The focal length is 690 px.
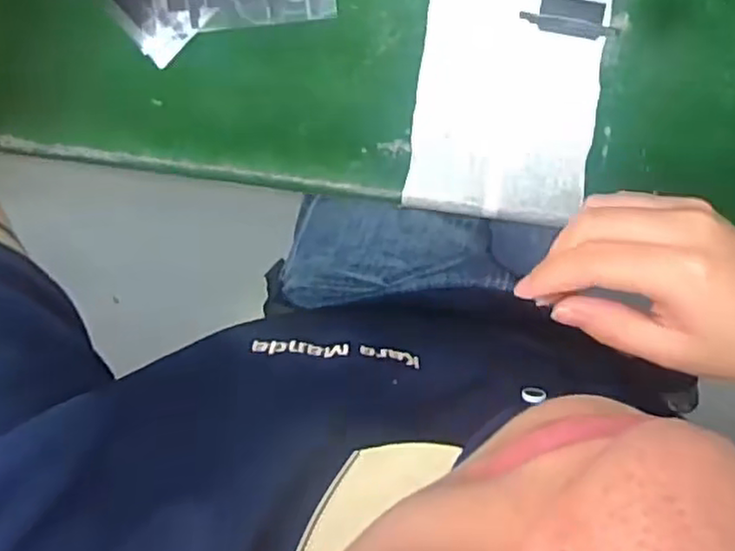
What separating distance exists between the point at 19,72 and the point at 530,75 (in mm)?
275

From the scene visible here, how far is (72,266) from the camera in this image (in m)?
0.785

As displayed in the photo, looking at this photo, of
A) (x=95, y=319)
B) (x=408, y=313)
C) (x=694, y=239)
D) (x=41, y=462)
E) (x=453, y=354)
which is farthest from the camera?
(x=95, y=319)

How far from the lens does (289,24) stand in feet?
1.154

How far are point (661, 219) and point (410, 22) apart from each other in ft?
0.539

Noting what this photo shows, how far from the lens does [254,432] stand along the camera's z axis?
10.06 inches

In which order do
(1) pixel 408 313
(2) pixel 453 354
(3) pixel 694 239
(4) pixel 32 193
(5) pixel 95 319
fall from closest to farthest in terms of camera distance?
(3) pixel 694 239 → (2) pixel 453 354 → (1) pixel 408 313 → (4) pixel 32 193 → (5) pixel 95 319

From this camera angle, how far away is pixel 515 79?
0.343 meters

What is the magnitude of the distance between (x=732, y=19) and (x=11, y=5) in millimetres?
377

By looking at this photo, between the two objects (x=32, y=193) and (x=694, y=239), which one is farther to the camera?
(x=32, y=193)

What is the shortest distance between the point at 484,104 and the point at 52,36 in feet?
0.769

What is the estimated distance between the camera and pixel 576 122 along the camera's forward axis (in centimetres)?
34.1

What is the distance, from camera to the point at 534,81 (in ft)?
1.119

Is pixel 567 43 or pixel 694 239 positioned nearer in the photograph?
pixel 694 239

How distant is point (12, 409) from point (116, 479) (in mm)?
55

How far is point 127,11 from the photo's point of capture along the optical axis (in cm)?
36.9

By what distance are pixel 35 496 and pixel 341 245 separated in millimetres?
371

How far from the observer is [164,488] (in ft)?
0.753

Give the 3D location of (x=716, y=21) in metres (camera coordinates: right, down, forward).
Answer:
(0.174, -0.127, 0.318)

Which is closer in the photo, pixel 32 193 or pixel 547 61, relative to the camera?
pixel 547 61

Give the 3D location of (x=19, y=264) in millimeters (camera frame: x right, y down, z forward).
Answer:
(-134, -5, 286)

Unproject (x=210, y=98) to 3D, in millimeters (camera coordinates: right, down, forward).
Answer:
(-81, -94, 367)

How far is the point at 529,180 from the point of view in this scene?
348mm
